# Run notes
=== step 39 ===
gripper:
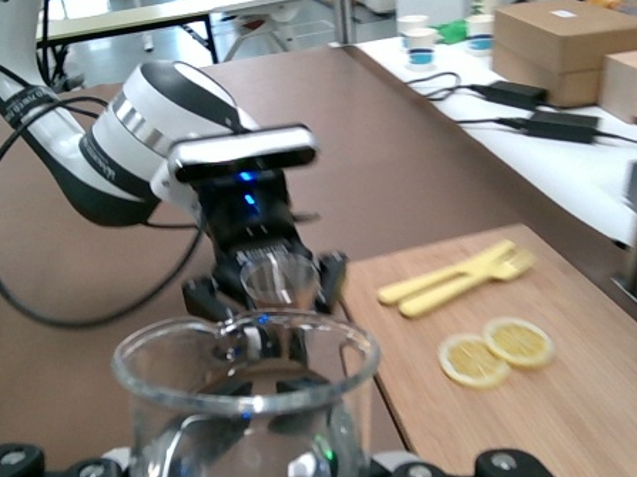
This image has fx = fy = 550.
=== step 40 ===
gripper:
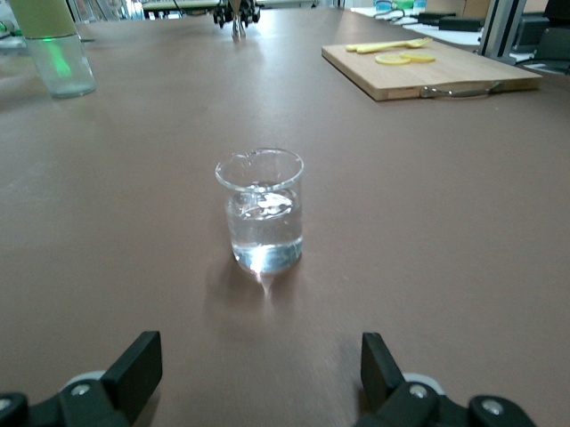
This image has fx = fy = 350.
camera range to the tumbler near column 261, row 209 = 18.3 cm
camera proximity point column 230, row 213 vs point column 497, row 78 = point column 230, row 213
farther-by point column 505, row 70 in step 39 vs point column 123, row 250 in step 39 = 40.5 cm
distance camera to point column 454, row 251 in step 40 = 21.3 cm
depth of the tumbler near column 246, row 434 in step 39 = 11.9 cm
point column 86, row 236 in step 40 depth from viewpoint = 24.1 cm
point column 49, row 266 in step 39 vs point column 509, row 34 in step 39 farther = point column 509, row 34 in step 39
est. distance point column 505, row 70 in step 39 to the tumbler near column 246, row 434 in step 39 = 116.9 cm
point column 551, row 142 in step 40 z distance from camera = 33.4 cm
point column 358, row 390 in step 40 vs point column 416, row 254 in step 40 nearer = point column 358, row 390 in step 40
